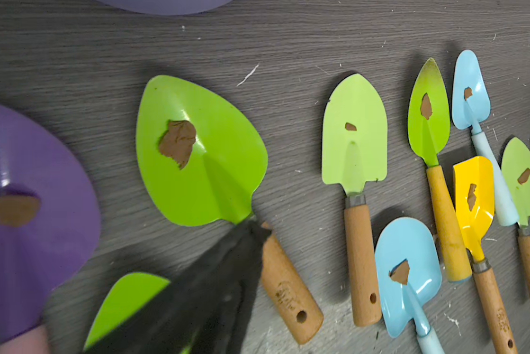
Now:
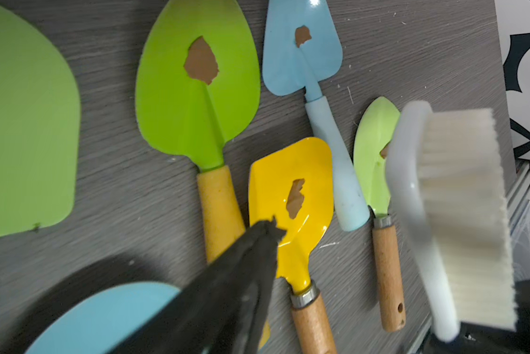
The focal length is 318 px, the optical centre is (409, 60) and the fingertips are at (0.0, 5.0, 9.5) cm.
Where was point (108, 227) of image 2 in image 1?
[394, 189]
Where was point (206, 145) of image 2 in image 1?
[430, 153]
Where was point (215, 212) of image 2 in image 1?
[439, 190]
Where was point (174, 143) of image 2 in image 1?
[418, 150]
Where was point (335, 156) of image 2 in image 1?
[494, 171]
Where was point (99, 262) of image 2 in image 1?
[392, 206]
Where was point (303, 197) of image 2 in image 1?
[476, 197]
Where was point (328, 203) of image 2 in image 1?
[491, 204]
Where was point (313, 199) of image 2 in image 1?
[482, 199]
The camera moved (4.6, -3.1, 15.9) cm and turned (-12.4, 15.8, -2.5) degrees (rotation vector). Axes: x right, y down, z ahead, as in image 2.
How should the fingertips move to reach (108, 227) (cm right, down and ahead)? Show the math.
In image 1: (394, 189)
Lens distortion: small
Without the rotation = (394, 189) rotated by (12.4, -15.8, 2.5) degrees = (302, 116)
Parallax in x = 302 - 108 = 194 px
Pixels from centre = 302 - 409 = -107 px
Depth = (focal length * move right - pixels from centre * move ahead) / parallax = (318 * 4.6 - (-107) * 15.9) / 194 = (1462.8 - (-1701.3)) / 194 = 3164.1 / 194 = 16.3 cm
Right of the camera ~ -15.5 cm
Down from the camera ~ 8.0 cm
From the fingertips = (right, down, depth) - fingertips = (-15.5, 8.0, 16.3) - (0.0, 5.0, 9.5) = (-15.5, 3.0, 6.8) cm
Between the fingers? no
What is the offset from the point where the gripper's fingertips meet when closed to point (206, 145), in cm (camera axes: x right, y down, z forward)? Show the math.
In image 1: (430, 153)
Lens distortion: small
Without the rotation = (430, 153) rotated by (12.4, -15.8, 2.5) degrees = (339, 81)
Parallax in x = 339 - 206 = 133 px
Pixels from centre = 339 - 409 = -70 px
Depth = (focal length * move right - pixels from centre * move ahead) / parallax = (318 * 4.6 - (-70) * 15.9) / 133 = (1462.8 - (-1113)) / 133 = 2575.8 / 133 = 19.4 cm
Right of the camera ~ -12.5 cm
Down from the camera ~ 4.9 cm
From the fingertips = (right, down, depth) - fingertips = (-12.5, 4.9, 19.4) - (0.0, 5.0, 9.5) = (-12.5, -0.1, 9.9) cm
Between the fingers? no
